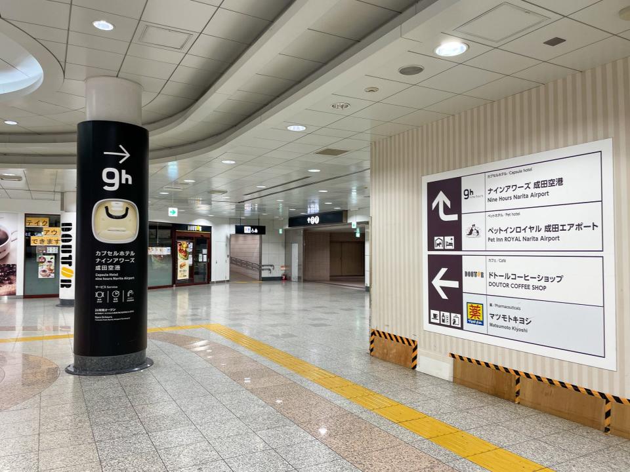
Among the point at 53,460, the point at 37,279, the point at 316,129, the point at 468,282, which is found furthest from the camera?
the point at 37,279

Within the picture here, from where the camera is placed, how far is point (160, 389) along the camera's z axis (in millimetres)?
5867

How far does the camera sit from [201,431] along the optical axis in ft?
14.7

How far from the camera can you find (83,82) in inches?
261

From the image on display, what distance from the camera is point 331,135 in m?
7.81

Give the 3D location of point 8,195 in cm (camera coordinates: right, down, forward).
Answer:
(-1062, -140, 1639)

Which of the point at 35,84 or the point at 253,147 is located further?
the point at 253,147

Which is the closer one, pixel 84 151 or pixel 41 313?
pixel 84 151

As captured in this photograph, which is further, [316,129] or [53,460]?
[316,129]

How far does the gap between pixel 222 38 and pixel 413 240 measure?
153 inches

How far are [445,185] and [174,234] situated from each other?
18014mm

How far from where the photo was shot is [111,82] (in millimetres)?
6477

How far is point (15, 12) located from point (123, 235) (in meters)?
2.95

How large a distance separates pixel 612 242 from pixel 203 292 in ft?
55.5

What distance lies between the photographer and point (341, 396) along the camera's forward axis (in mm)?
5641

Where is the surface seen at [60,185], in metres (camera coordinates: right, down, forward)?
(-7.44, -1.47, 13.85)

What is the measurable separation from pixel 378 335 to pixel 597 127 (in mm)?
4451

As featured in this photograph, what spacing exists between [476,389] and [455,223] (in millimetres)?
2146

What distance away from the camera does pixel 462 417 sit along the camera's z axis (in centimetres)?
494

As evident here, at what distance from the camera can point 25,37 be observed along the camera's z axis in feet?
16.8

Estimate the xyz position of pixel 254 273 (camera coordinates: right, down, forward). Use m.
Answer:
(-3.77, 2.30, 29.41)

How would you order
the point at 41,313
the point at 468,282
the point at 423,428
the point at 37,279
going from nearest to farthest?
the point at 423,428, the point at 468,282, the point at 41,313, the point at 37,279

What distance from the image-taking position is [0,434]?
14.4ft
